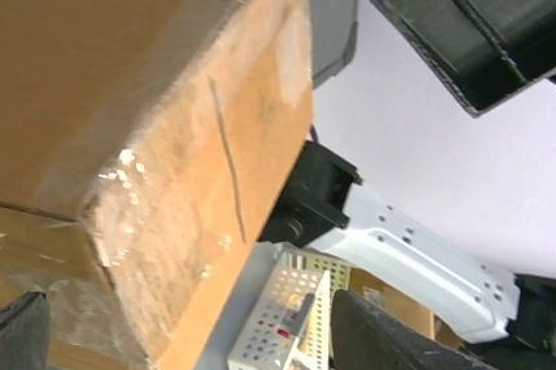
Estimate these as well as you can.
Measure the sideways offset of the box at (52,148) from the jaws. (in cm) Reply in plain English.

About 4.0 cm left.

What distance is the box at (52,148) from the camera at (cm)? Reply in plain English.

It's 16.9 cm away.

